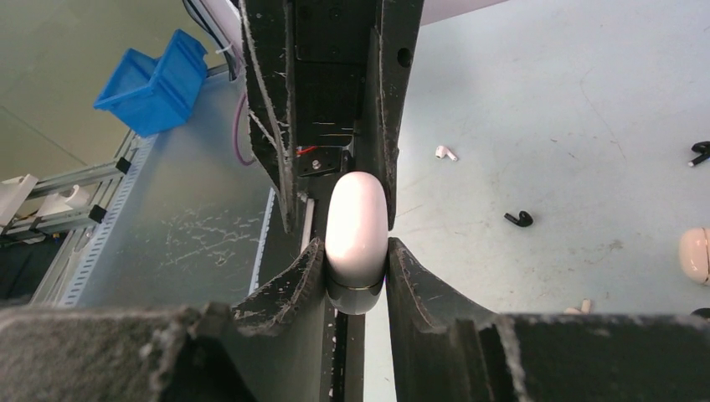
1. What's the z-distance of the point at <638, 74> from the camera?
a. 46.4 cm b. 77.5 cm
a. 46.4 cm
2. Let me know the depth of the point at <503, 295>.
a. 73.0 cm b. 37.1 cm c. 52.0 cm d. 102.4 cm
b. 37.1 cm
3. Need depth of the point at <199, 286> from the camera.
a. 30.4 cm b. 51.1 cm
b. 51.1 cm
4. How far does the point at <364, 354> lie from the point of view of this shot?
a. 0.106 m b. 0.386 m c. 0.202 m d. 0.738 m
b. 0.386 m
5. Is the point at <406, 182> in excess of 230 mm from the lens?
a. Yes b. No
a. Yes
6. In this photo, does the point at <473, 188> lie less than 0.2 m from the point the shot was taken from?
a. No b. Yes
a. No
